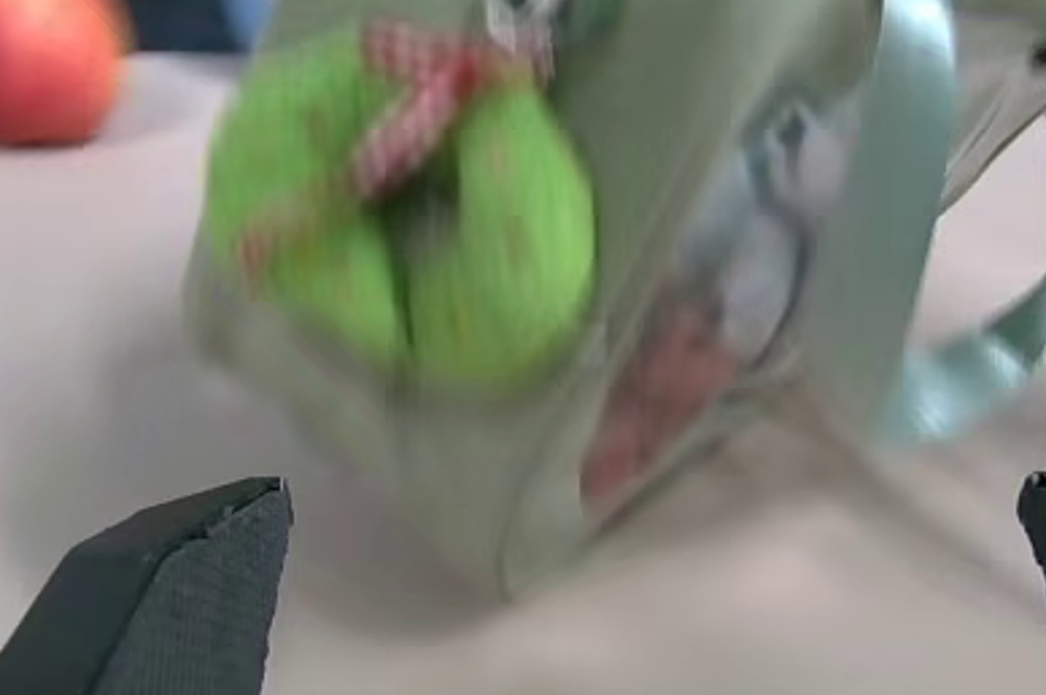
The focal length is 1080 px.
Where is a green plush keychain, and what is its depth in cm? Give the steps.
Position in the image: (351, 122)
Opposite edges: (212, 167), (593, 239)
Size in pixels = sqrt((593 - 212)**2 + (239 - 167)**2) = 388 px
Actual size ~ 6.1 cm
Depth = focal length * actual size / size in pixels = 1080 * 6.1 / 388 = 17.0 cm
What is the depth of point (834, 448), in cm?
32.2
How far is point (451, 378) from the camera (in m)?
0.175
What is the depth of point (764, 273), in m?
0.207
